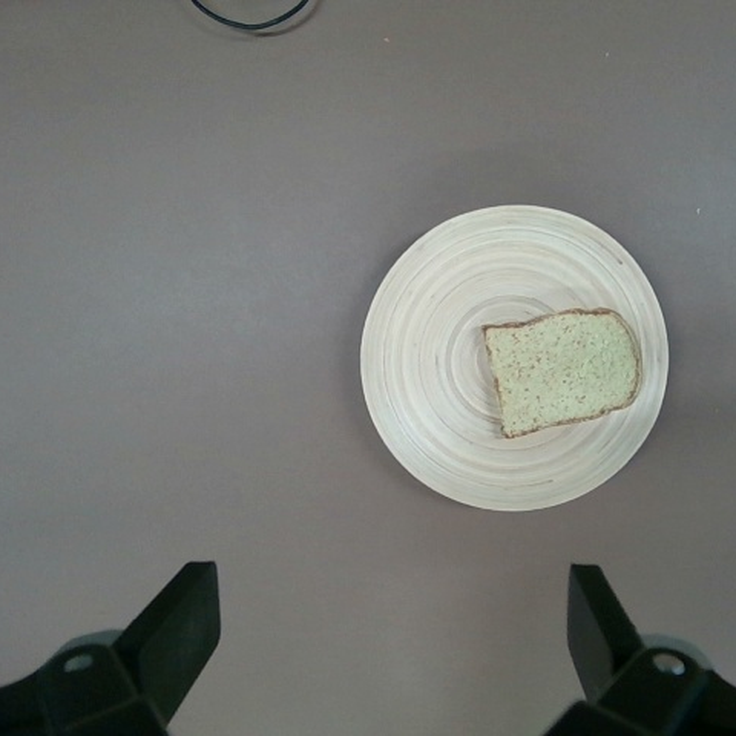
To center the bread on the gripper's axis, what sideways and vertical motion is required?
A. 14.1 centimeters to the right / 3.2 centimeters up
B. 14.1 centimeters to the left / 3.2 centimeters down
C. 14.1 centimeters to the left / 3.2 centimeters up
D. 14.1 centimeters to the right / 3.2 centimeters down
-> A
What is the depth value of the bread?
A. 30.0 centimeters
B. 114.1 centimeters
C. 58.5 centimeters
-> C
